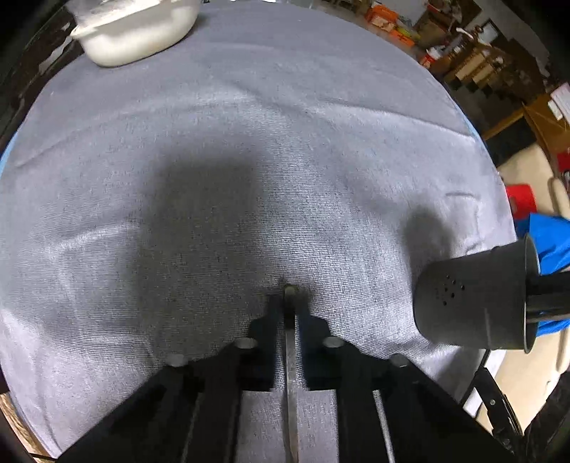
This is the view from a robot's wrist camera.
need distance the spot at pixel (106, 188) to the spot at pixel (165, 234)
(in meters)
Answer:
I'd say 0.073 m.
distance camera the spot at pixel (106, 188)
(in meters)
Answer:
That's 0.129 m.
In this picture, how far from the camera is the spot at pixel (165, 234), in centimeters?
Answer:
Roughly 13.6 cm from the viewpoint.
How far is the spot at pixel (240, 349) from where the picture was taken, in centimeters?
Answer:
The camera is 8.0 cm from the spot at pixel (240, 349).
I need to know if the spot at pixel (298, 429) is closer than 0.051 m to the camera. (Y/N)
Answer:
N
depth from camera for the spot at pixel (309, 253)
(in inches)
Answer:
About 6.2 in.
